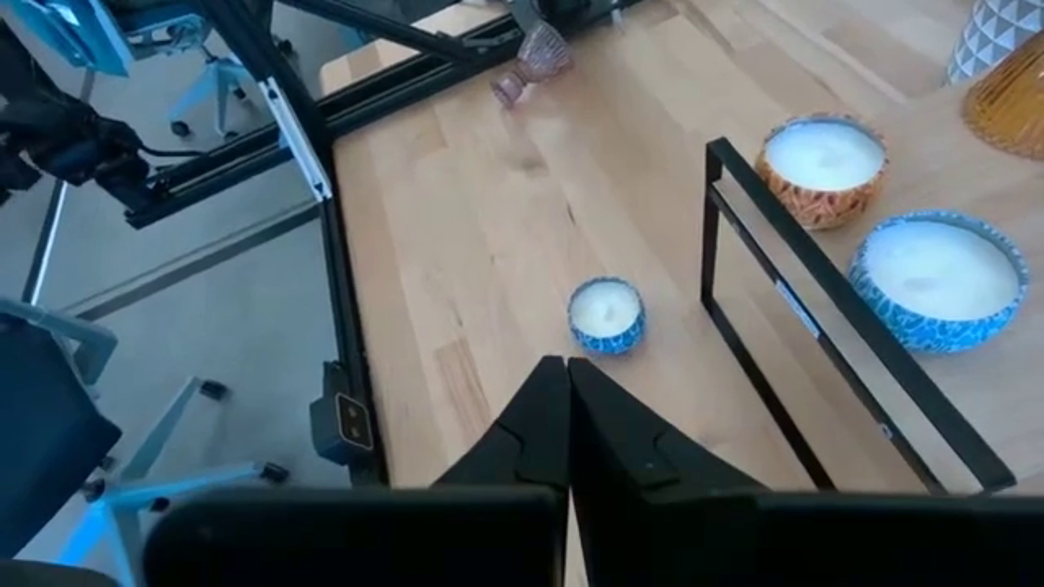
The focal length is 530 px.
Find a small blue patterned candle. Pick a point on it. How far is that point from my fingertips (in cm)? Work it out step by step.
Where the fingertips would meet: pixel (571, 381), depth ≈ 10.9 cm
Small blue patterned candle: pixel (607, 310), depth ≈ 43.1 cm
Forward = object depth − fingertip depth = 43.1 − 10.9 = 32.2 cm
Right of the fingertips ≈ 6.1 cm
Down from the fingertips ≈ -0.3 cm
Straight-line distance = √(forward² + right² + down²) = √(32.2² + 6.1² + (-0.3)²) = 32.8 cm
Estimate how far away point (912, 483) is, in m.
0.339
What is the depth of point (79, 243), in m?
2.239
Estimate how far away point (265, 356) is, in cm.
162.8
